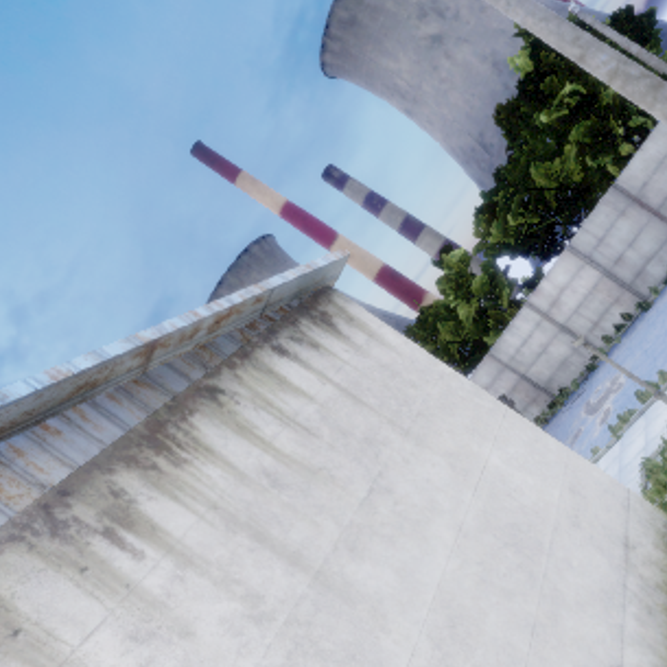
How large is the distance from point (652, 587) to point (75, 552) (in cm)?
845

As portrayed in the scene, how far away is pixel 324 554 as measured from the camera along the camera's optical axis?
25.8ft

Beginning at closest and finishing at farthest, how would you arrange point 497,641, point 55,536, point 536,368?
point 55,536 → point 497,641 → point 536,368

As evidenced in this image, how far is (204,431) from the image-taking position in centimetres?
862

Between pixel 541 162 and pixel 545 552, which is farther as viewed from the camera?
pixel 541 162

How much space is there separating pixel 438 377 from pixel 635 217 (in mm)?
17701

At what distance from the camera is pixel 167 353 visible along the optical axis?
9213mm

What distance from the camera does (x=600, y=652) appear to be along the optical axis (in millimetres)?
8543

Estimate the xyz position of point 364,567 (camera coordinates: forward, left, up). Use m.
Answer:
(7.96, -0.37, -2.79)

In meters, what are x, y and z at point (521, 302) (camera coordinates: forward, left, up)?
(30.89, -8.33, 1.18)

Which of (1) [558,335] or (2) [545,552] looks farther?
(1) [558,335]

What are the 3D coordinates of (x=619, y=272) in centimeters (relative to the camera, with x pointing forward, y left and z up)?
(2724, -1116, 223)

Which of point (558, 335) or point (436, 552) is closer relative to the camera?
point (436, 552)

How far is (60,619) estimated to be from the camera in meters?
5.94

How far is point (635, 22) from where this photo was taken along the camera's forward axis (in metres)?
31.6

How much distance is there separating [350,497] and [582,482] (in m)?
5.06

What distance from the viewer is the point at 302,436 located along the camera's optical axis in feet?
30.8

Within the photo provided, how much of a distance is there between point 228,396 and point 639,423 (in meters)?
13.3

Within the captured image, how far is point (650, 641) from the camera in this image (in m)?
9.16

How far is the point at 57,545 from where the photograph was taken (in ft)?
21.4

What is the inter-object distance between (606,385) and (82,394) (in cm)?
2049

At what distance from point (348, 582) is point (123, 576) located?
251 cm

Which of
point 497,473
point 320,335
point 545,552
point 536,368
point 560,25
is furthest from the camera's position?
point 536,368
